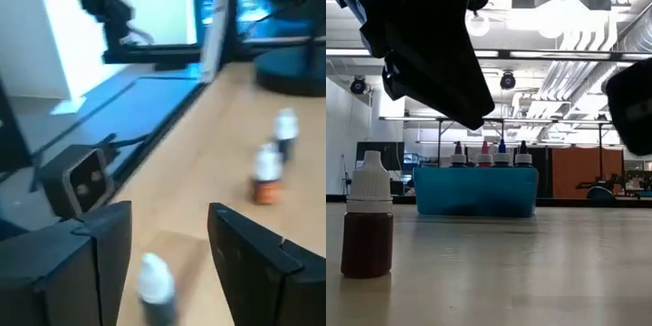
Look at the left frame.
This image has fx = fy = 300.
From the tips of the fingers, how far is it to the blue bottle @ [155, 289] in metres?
My estimate: 0.060 meters.
